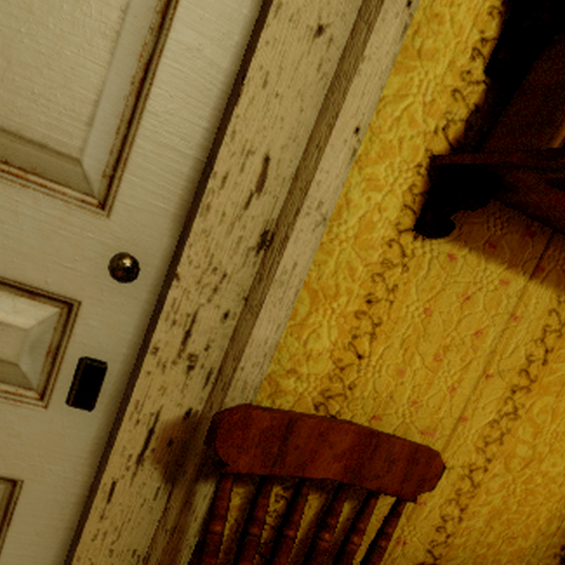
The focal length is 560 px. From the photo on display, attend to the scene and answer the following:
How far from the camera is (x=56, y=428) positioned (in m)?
0.98

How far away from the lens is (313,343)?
1149 millimetres

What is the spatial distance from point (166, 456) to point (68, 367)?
0.85 ft

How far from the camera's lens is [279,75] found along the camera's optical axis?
1.02 m

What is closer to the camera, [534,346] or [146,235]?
[146,235]

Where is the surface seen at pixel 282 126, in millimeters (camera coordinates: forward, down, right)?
(1037, -260, -12)

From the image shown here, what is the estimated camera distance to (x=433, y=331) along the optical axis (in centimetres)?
128

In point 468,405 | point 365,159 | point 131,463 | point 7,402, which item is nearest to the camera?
point 7,402

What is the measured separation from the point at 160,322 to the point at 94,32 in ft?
1.56

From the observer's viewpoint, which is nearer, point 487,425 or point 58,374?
point 58,374

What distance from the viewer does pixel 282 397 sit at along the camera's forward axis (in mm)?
1139

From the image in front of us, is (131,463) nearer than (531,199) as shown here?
Yes

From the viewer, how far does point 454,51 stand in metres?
1.17

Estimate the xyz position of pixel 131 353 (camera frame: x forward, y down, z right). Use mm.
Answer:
(1027, 138, -292)

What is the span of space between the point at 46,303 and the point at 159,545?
534 mm

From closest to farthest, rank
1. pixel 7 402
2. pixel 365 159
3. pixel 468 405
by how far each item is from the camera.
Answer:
pixel 7 402 → pixel 365 159 → pixel 468 405

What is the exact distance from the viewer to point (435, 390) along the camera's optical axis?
1.32 metres

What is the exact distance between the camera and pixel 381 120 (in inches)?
44.3

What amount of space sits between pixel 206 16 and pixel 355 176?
38 cm

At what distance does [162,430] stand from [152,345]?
0.18 m

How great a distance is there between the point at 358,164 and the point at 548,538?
1.20 m

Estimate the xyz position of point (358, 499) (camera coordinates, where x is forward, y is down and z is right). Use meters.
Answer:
(1.28, 0.51, 0.17)

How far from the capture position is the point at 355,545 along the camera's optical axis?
3.60ft
